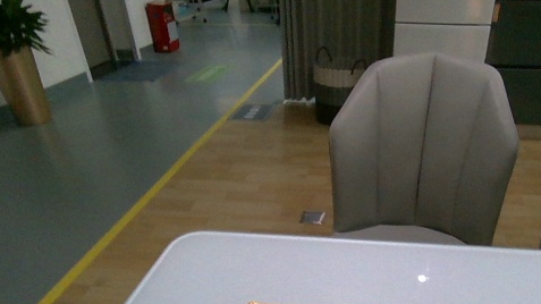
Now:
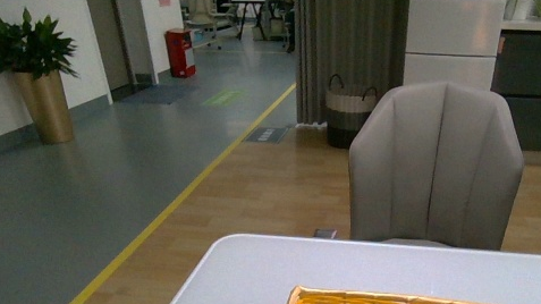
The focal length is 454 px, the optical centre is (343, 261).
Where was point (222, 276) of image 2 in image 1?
[178, 282]
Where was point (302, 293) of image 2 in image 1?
out of view
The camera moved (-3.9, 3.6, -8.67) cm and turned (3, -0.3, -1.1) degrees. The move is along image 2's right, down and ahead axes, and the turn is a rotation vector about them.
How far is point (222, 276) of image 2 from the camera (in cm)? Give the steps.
In image 1: (178, 282)
Lens distortion: small
With the camera's turn undone = (178, 282) rotated by (-3, 0.3, 1.1) degrees = (179, 303)
Shift in x = 179 − 222 = -43 px
Pixels from centre = 179 − 343 = -164 px
Depth = (focal length × move right − pixels from centre × move ahead) ÷ shift = (454 × (-3.9) − (-164) × (-8.67)) ÷ (-43) = (-1770.6 − 1421.88) ÷ (-43) = -3192.48 ÷ (-43) = 74.2 cm
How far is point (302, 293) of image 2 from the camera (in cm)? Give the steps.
In image 1: out of view, so can't triangulate
Depth by eye ≈ 56.3 cm
